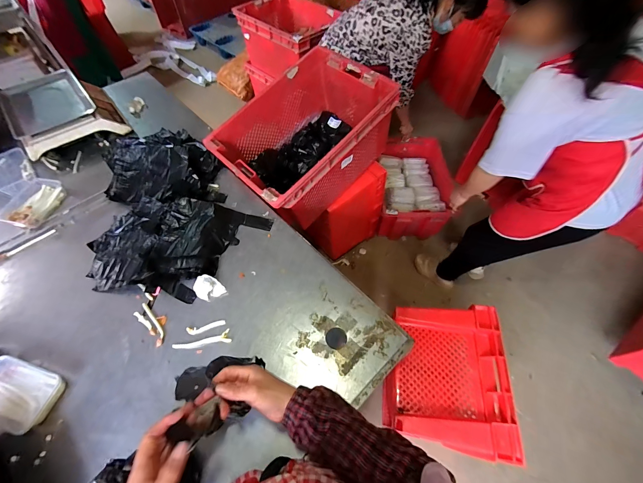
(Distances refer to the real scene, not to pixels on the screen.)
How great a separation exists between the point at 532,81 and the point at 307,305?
2.678 ft

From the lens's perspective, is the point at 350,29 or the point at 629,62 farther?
the point at 350,29

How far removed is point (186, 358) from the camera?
651 mm

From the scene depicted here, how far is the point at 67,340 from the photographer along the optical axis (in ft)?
2.227

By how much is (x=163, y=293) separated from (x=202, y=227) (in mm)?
200

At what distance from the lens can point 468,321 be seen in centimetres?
88.9

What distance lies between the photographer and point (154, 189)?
0.876 meters

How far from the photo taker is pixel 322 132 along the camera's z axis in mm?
1188

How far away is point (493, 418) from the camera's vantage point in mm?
771

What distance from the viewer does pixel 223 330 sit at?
681 mm

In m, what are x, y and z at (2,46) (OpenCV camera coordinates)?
(-1.965, -1.199, 1.732)

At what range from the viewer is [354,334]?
68.2cm

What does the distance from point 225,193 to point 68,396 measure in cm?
62.3

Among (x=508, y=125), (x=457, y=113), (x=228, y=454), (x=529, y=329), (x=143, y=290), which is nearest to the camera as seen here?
(x=228, y=454)

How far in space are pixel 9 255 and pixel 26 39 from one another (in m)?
2.034

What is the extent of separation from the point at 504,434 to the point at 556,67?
36.50 inches

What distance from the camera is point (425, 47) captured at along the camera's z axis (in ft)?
3.824

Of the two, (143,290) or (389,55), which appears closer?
(143,290)

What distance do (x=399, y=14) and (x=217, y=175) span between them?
956 mm

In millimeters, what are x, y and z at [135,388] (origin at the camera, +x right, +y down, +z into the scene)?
(-410, 322, 620)

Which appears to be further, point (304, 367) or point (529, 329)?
point (529, 329)

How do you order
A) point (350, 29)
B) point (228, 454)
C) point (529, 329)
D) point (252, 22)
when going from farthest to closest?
point (252, 22), point (529, 329), point (350, 29), point (228, 454)

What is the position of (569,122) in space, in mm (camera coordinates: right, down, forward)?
(621, -298, 706)
